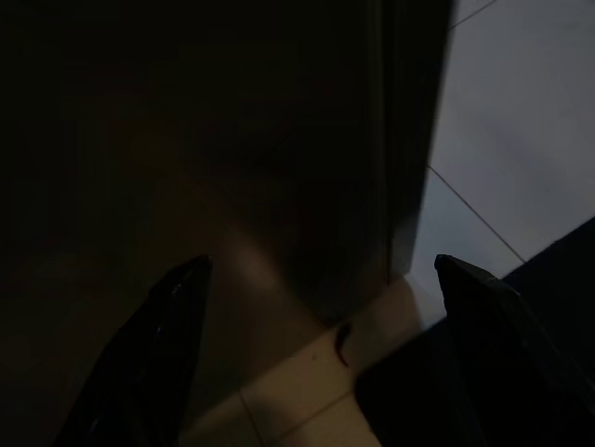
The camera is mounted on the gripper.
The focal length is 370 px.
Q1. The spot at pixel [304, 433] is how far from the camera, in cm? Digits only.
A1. 68.4

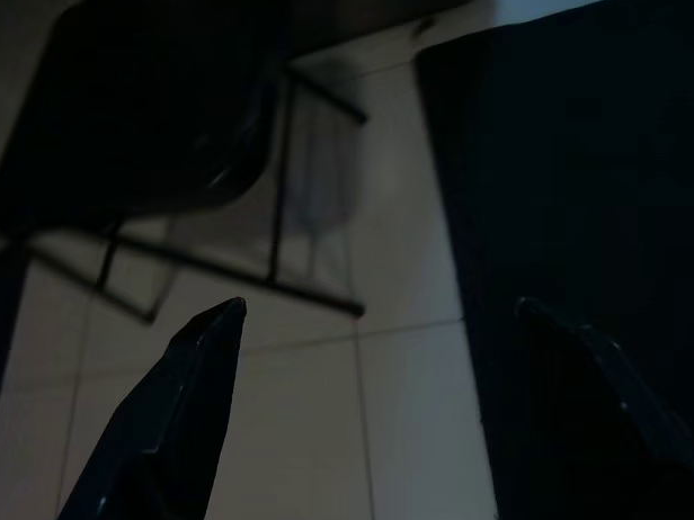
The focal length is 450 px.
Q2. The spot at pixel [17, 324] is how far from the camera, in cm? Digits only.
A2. 104.9

